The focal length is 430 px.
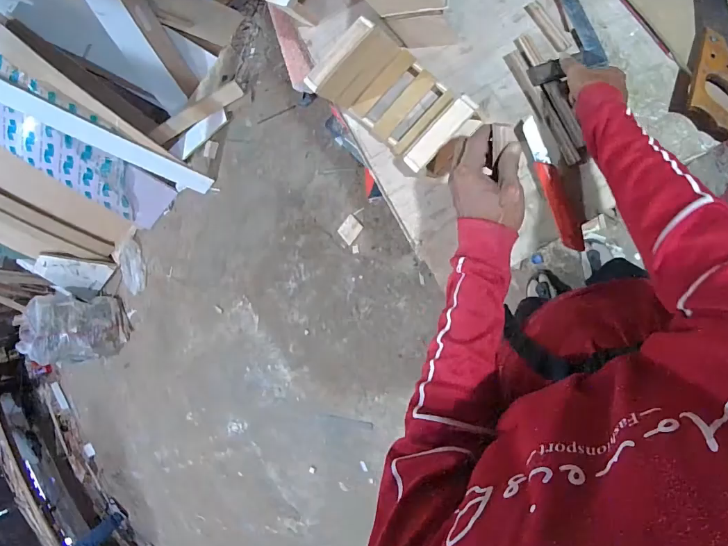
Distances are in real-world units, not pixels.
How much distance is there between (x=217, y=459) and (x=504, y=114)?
6.771 feet

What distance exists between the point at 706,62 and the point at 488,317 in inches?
17.87

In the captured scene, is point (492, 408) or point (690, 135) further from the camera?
point (690, 135)

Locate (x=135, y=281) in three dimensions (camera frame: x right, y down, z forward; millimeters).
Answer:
(-1260, 52, 2093)

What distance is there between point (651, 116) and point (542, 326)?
1.086 feet

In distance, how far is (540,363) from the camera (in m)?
0.407

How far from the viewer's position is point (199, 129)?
5.758 feet

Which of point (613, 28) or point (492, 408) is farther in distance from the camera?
point (613, 28)

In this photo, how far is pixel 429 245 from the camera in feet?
2.079

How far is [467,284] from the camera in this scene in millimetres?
406

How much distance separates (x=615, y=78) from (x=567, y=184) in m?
0.166

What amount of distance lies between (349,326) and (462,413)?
3.938 feet

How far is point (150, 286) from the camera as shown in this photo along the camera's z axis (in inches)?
82.27

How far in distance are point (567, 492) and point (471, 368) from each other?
0.657ft

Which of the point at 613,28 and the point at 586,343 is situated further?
the point at 613,28

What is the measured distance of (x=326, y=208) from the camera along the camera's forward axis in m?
1.567

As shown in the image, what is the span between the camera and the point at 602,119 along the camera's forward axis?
0.373 meters

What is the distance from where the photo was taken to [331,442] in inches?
65.31

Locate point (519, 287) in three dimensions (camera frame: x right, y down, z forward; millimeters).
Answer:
(468, 47, 1234)

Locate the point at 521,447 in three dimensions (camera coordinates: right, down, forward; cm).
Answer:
(10.8, 12.8, 27.6)

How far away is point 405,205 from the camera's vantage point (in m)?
0.633
